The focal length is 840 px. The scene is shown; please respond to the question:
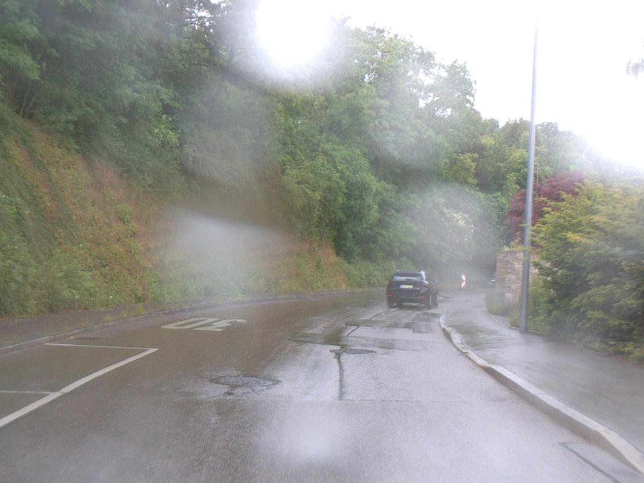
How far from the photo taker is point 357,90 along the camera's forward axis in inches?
2258

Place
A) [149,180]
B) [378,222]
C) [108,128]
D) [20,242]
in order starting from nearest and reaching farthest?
[20,242], [108,128], [149,180], [378,222]

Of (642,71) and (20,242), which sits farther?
(642,71)

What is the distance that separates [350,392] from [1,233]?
10.2 meters

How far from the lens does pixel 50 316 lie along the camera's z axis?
1779 centimetres

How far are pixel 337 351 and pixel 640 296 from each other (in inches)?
192

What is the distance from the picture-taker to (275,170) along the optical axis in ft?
142

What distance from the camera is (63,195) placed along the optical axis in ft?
72.1

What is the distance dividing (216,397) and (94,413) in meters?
1.60

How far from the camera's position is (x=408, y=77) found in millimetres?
73024

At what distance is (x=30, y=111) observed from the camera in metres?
23.2

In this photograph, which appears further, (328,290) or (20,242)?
(328,290)

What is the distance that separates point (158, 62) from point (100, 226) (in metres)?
12.5

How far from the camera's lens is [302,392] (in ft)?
31.1

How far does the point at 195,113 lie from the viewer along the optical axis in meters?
36.1

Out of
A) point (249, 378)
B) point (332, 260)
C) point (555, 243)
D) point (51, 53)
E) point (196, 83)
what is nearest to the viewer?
point (249, 378)

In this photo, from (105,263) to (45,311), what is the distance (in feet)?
14.3

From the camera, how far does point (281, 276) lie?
4050cm

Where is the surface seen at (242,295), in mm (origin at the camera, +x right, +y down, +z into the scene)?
(-2851, 1817, 29711)

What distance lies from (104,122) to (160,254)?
4.59 m

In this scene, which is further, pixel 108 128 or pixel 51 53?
pixel 108 128

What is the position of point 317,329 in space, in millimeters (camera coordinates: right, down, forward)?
(-96, 1863, 18557)

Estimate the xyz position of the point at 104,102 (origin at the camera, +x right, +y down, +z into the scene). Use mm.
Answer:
(-6732, -4085, 25826)
